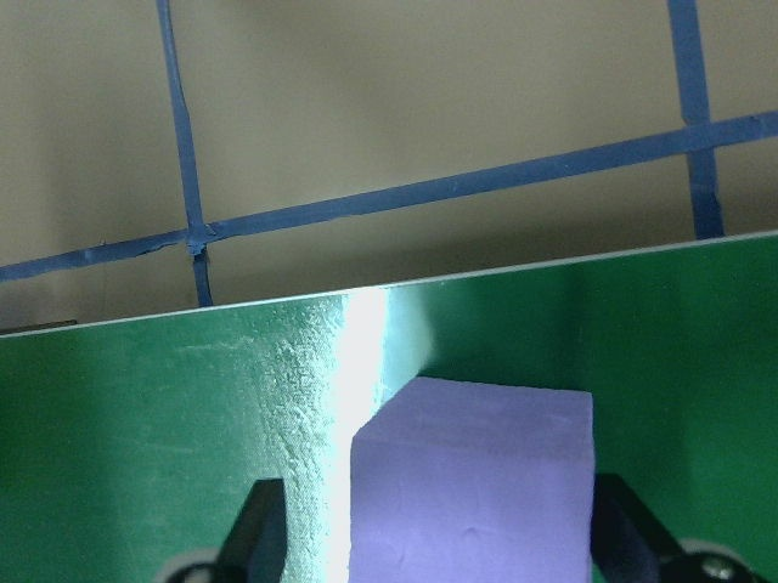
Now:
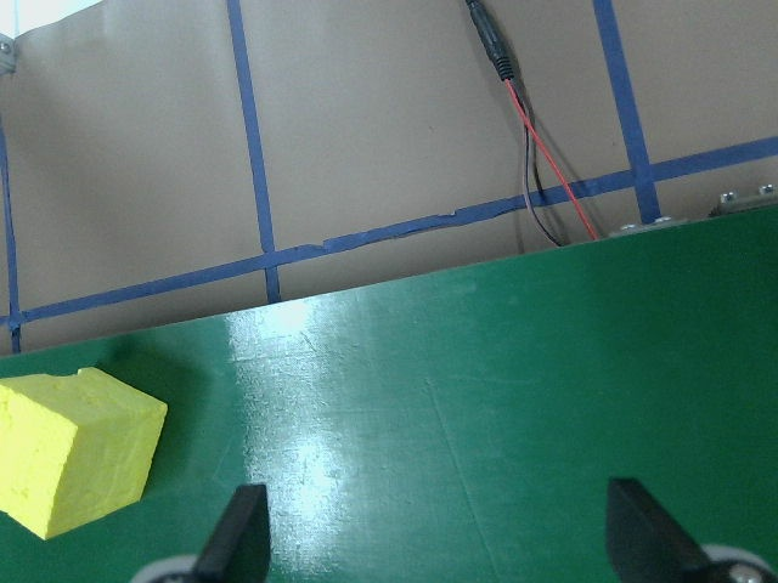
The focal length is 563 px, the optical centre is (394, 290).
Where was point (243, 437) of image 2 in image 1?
out of view
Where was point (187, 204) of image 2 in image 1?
[523, 44]
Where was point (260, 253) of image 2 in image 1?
[680, 125]
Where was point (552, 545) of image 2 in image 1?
out of view
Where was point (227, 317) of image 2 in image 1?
out of view
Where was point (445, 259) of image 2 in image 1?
out of view
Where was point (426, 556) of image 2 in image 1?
out of view
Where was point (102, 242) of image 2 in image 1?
[354, 112]
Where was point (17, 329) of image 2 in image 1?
[203, 251]
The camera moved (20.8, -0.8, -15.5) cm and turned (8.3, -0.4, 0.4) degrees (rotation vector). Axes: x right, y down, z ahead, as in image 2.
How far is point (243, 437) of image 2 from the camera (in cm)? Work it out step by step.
Match in image 1: out of view, so can't triangulate
Estimated depth ≈ 30.5 cm
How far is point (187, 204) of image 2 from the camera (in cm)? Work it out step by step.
Match in image 1: (523, 44)
Lens distortion: small
Without the rotation = (523, 44) rotated by (-8.3, 0.4, -0.4) degrees = (519, 135)
Parallax in x = 519 − 187 = 332 px
Pixels from centre = 519 − 394 = 125 px
Depth = (focal length × move right − pixels from centre × move ahead) ÷ parallax = (563 × 20.8 − 125 × (-15.5)) ÷ 332 = (11710.4 − (-1937.5)) ÷ 332 = 13647.9 ÷ 332 = 41.1 cm
